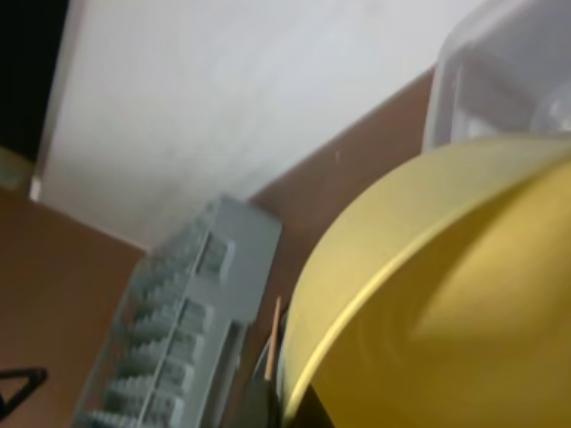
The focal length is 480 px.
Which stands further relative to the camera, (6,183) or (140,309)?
(6,183)

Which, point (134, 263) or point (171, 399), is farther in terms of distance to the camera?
point (134, 263)

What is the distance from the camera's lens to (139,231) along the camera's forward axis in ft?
3.863

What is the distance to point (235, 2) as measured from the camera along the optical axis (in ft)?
1.754

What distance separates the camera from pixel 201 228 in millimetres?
768

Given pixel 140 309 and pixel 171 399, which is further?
pixel 140 309

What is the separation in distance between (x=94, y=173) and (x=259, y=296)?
51.9 cm

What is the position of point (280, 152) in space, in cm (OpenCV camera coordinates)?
(-0.8, -9.6, 75.8)

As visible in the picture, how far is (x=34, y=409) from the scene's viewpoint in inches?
40.58

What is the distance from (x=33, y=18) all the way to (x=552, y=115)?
30.81 inches

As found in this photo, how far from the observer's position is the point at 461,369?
0.465ft

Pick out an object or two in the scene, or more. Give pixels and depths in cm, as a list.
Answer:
- bowl (522,318): 13.9 cm

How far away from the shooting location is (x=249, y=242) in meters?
0.677

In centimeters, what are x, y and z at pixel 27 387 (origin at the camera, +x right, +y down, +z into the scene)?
(-29.6, 19.9, 54.1)

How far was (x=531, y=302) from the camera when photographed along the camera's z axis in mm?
138

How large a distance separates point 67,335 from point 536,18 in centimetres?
113.0

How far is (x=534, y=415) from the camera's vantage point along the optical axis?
0.137 meters
